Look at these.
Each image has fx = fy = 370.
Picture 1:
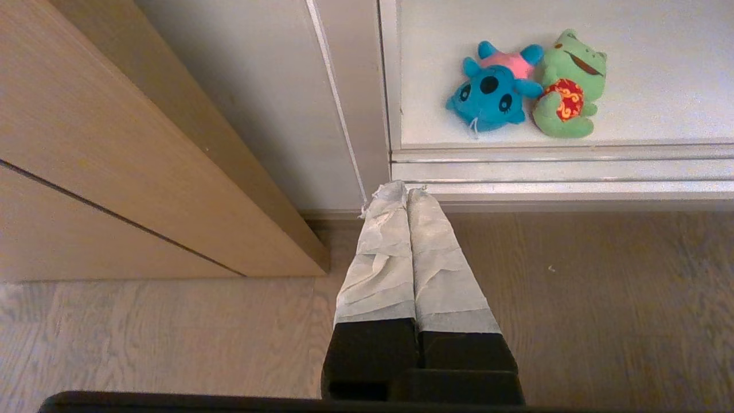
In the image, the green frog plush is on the right.
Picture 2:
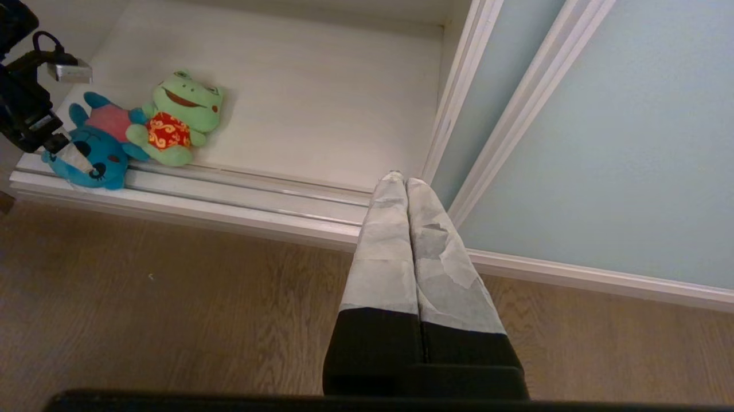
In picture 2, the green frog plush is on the left.
